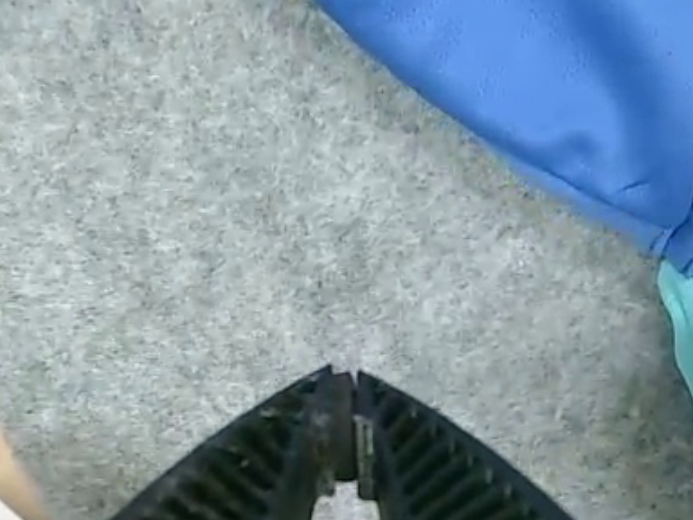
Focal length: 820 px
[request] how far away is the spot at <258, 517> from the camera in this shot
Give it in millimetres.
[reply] 101 mm
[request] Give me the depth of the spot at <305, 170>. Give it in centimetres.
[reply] 20.4 cm
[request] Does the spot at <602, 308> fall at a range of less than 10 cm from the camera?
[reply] no
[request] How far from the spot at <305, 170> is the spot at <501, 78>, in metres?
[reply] 0.054 m
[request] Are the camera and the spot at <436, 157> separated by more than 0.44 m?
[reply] no
